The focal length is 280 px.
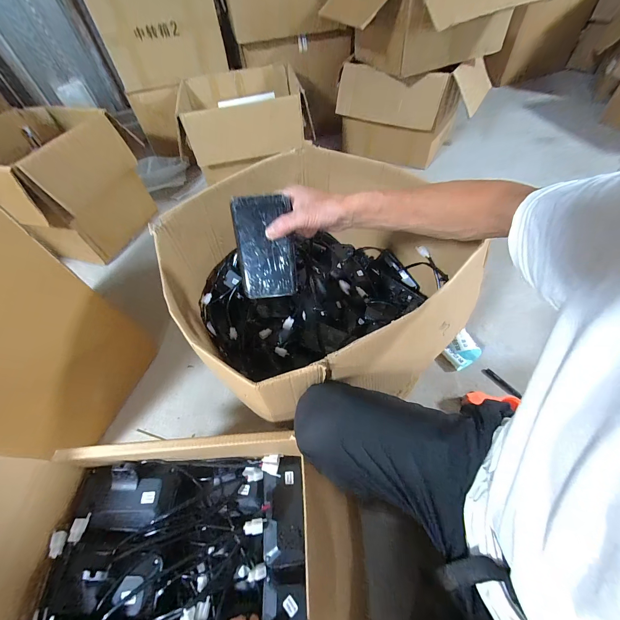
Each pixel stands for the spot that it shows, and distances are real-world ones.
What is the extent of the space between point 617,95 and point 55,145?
9.370 feet

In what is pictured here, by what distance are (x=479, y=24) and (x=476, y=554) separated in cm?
159.3

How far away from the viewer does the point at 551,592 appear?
0.260 meters

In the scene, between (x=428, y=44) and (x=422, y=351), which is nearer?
(x=422, y=351)

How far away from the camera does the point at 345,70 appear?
4.492 feet

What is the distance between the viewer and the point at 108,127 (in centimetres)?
119.5

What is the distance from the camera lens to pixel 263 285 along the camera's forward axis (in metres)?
0.482

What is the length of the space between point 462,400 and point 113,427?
1.081 meters

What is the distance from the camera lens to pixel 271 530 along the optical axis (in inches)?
19.51

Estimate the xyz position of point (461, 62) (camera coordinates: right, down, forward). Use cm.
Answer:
(66.2, -108.3, 124.2)

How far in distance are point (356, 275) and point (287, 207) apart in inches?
19.16

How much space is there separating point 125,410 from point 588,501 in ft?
3.637

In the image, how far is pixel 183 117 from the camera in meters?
1.212

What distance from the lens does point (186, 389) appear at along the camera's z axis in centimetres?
94.8

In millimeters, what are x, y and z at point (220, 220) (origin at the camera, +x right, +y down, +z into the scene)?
(-248, -248, 787)

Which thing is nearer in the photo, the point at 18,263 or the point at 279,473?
the point at 279,473

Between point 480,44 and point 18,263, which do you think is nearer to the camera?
point 18,263

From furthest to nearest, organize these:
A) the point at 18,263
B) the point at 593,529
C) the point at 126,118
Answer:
the point at 126,118 → the point at 18,263 → the point at 593,529

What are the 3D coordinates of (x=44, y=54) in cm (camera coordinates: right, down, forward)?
(-162.4, -156.5, 173.9)

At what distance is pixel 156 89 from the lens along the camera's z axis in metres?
1.494

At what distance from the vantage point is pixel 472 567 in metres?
0.363

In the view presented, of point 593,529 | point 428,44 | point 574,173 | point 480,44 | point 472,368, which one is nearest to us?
point 593,529

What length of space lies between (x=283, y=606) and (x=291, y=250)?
22.68 inches
